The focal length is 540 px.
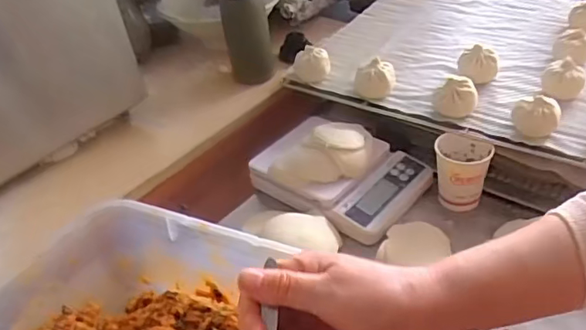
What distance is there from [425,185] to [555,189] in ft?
0.574

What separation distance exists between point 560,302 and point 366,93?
0.457m

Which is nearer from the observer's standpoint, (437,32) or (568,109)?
(568,109)

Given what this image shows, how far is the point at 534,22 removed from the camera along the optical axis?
85.2 centimetres

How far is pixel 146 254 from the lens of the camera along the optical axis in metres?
0.621

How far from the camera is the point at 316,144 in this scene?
716mm

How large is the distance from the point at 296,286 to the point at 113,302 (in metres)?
0.385

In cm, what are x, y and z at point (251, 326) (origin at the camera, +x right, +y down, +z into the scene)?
(-2.3, 9.7, 32.6)

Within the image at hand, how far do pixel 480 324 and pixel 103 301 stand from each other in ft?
1.474

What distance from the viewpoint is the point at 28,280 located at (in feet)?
1.766

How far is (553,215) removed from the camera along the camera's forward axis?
364mm

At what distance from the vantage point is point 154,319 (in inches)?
21.80

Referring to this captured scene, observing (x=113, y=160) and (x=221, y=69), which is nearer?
(x=113, y=160)

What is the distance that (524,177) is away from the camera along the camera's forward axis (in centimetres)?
70.7

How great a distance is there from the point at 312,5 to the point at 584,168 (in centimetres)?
64.2

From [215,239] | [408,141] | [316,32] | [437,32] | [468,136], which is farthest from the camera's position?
[316,32]

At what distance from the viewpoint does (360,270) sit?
0.326 meters

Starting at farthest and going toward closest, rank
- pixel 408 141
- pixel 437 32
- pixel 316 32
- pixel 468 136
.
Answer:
pixel 316 32
pixel 437 32
pixel 408 141
pixel 468 136

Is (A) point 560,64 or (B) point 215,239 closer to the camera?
(B) point 215,239

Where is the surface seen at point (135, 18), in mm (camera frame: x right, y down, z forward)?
(-273, -258, 1001)

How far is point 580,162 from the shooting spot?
592 millimetres

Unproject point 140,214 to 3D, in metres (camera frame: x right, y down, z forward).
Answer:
(-0.156, 0.052, 0.585)

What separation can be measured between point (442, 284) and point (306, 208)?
1.273 ft
